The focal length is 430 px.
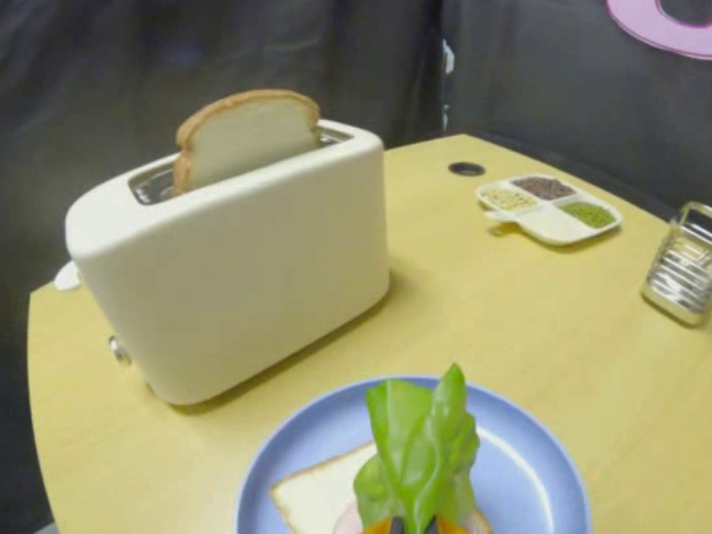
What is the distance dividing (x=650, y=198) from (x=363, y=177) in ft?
1.90

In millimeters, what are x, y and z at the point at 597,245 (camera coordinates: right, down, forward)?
(278, -41, 453)

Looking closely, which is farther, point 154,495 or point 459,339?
point 459,339

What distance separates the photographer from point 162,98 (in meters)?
0.57

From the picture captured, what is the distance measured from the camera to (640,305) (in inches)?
14.39

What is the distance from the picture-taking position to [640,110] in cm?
54.6

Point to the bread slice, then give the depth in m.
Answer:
(315, 499), 0.199 m

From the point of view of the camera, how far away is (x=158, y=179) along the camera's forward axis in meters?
0.28

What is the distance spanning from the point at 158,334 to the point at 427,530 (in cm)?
21.1

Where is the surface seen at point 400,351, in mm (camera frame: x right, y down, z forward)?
(35, 78, 343)

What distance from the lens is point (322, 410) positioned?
0.863 feet

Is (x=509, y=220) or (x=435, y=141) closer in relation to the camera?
(x=509, y=220)

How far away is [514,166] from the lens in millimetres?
659

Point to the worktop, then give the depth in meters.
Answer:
(621, 396), 0.280 meters

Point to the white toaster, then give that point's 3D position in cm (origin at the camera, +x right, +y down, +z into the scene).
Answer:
(232, 251), at (-7.3, -1.3, 25.1)

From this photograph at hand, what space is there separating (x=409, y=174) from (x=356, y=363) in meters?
0.40

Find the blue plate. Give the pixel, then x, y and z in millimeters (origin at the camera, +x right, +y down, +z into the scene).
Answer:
(535, 488), at (107, 149, 210)

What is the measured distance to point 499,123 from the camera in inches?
30.96

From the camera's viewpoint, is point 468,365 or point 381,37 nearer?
point 468,365

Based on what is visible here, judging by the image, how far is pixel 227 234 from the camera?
24.2 centimetres

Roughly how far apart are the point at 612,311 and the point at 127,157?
689mm
